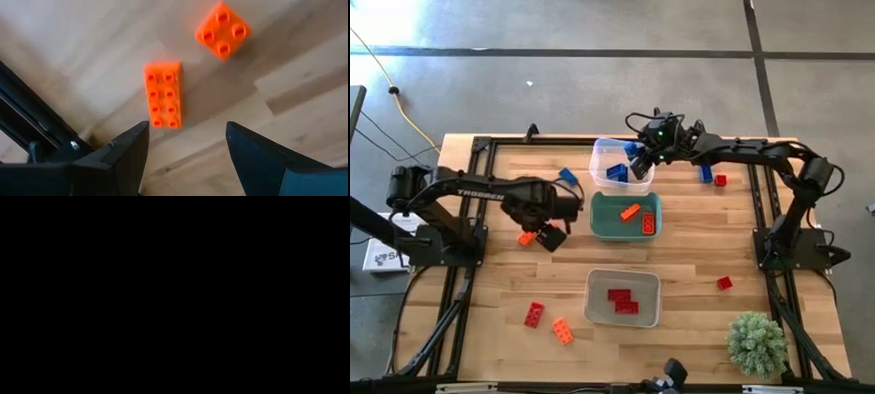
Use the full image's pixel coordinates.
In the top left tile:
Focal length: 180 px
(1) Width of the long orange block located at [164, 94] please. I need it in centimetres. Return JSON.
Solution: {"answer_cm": 3.4}
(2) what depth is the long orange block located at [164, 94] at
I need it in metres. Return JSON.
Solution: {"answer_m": 0.168}
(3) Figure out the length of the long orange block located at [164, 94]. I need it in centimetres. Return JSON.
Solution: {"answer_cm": 6.6}
